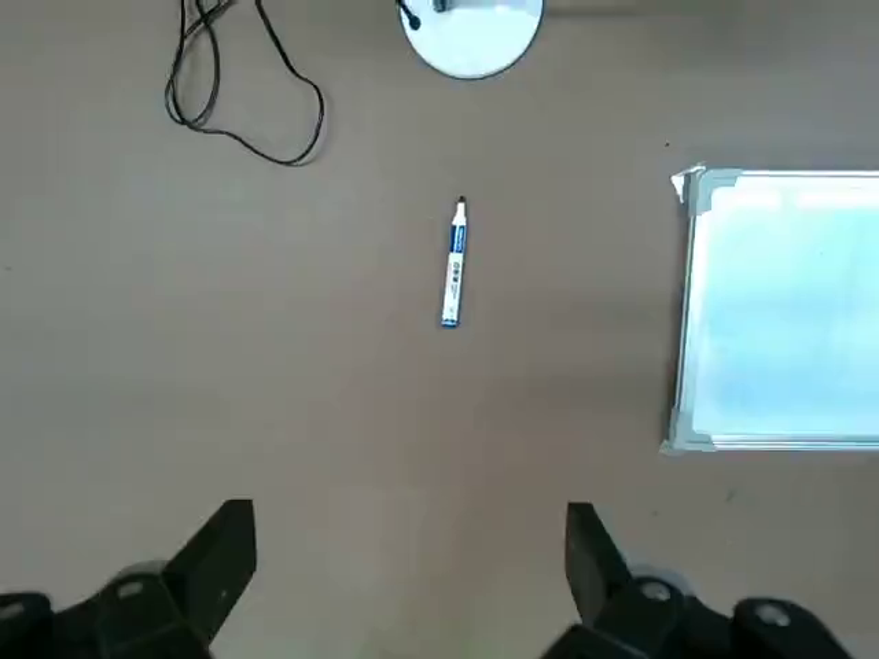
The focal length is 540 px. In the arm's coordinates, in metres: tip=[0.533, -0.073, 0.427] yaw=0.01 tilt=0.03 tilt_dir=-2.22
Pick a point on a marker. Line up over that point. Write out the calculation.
Marker: pixel (459, 223)
Spot straight below the gripper: (447, 326)
Error right in the image ~ 0.013 m
Error up in the image ~ 0.108 m
Image right, in the arm's axes = (cos(yaw), sin(yaw)) = (cos(0.01), sin(0.01)) = (1.000, 0.010)
Image up, in the arm's axes = (-sin(yaw), cos(yaw)) = (-0.010, 1.000)
Move = error right * image right + error up * image up = 0.013 * (1.000, 0.010) + 0.108 * (-0.010, 1.000) = (0.012, 0.108) m
Goal = tip + move = (0.533, -0.073) + (0.012, 0.108) = (0.545, 0.035) m
Distance to move = sqrt(0.012**2 + 0.108**2) = 0.109 m
Lined up to begin with (within 0.02 m)? 0.109 >= 0.02, so no
